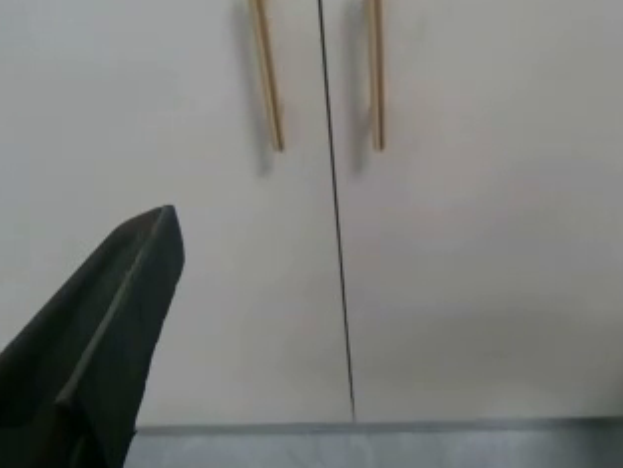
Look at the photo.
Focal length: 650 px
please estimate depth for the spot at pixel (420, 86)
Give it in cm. From the lens, the spot at pixel (420, 86) is about 52.2 cm away.
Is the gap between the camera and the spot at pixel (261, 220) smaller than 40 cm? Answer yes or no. No
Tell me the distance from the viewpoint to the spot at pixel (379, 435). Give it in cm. The z-distance from the camera to the spot at pixel (379, 435) is 98.6 cm.
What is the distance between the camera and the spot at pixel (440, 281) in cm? Measured from the camera, the spot at pixel (440, 281) is 68.2 cm away.
